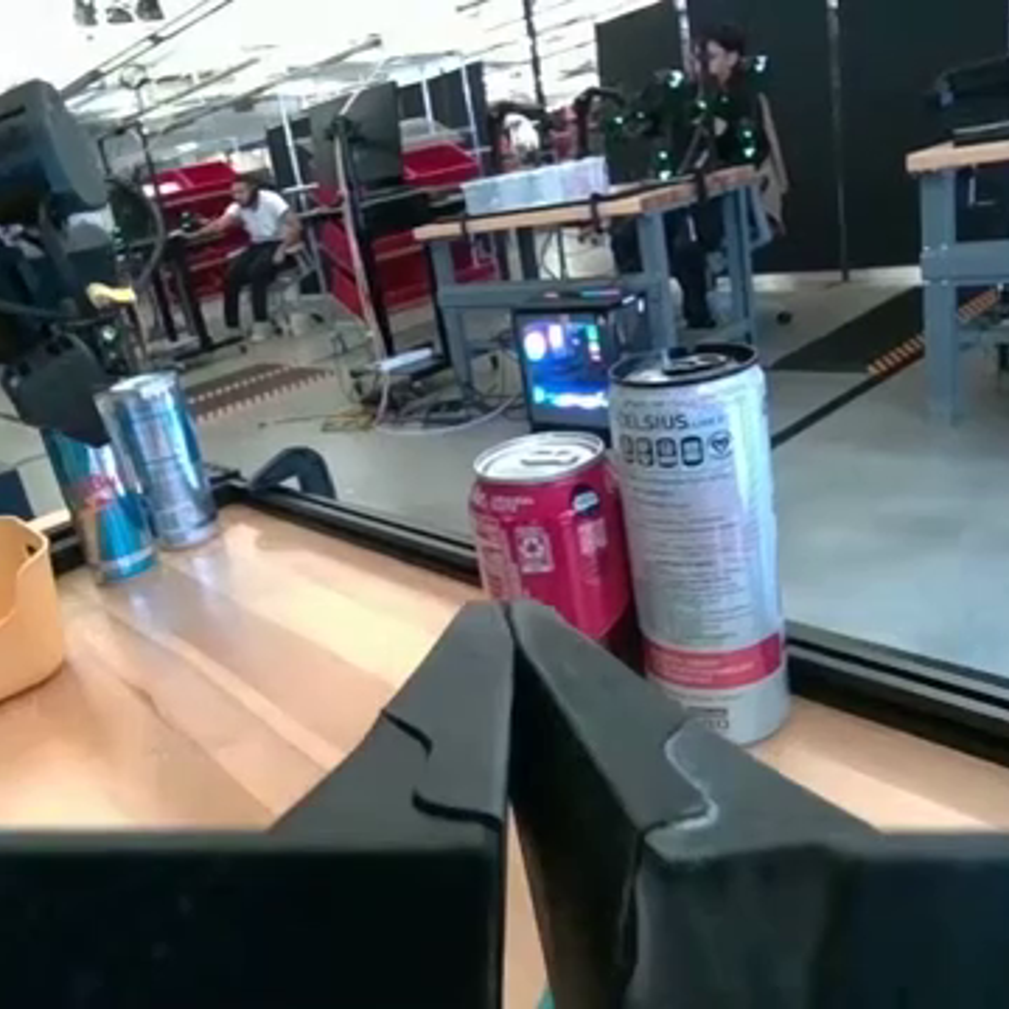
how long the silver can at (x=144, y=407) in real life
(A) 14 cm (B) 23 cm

A

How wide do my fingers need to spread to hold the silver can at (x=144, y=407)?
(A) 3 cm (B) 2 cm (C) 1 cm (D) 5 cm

D

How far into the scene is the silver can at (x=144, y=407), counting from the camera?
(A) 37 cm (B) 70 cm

B

